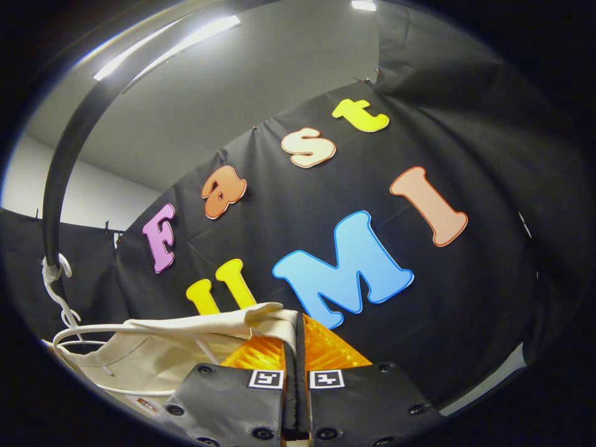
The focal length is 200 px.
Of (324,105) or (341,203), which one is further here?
(324,105)

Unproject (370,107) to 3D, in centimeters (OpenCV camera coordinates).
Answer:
(32.5, -58.6, 70.2)

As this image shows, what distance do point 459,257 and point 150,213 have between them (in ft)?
4.379

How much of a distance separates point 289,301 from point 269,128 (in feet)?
2.656

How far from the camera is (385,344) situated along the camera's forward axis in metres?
0.450

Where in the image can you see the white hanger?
(82, 329)

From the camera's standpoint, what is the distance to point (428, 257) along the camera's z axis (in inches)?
19.34

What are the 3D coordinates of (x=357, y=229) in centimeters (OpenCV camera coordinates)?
(17.4, 1.9, 56.3)

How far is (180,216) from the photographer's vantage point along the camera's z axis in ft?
2.543

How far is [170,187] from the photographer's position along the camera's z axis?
847mm

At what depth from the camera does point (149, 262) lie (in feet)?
2.426

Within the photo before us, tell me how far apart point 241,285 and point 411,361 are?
64.8 centimetres

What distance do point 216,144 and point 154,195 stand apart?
3.639 ft

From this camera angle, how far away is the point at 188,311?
25.33 inches

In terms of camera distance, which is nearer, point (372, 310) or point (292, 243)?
point (372, 310)

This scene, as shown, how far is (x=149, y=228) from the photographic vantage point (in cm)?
80.3

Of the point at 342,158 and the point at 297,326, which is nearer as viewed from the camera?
the point at 297,326

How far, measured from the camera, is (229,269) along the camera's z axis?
63.7 cm

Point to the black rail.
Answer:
[64, 161]

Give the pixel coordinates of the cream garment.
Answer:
(169, 357)
